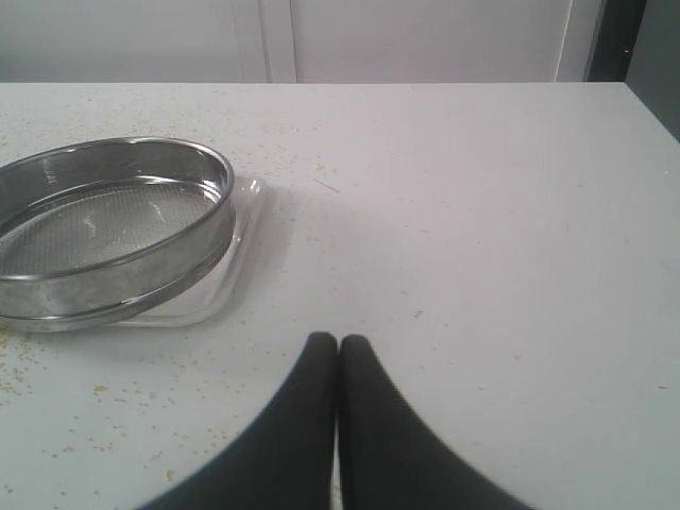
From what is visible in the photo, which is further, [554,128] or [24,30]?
[24,30]

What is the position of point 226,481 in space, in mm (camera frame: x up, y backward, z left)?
(-30, -63, 13)

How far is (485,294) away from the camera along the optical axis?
0.37 meters

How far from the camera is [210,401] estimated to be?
12.12 inches

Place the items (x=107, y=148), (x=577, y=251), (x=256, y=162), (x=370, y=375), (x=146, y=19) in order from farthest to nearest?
(x=146, y=19) → (x=256, y=162) → (x=107, y=148) → (x=577, y=251) → (x=370, y=375)

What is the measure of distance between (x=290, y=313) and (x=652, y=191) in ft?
1.12

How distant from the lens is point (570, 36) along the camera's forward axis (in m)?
0.97

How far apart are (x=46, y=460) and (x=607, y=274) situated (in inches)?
14.80

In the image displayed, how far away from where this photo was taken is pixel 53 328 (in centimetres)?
33.6

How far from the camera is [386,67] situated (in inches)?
40.15

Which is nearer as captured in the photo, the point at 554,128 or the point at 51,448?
the point at 51,448

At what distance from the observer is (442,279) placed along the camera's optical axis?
0.38 m

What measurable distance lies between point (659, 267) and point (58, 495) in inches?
16.09

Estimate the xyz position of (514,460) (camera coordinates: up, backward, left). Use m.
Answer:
(-0.117, -0.270, -0.090)

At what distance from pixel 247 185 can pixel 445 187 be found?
0.19m

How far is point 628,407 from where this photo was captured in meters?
0.29

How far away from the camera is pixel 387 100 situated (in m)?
0.66
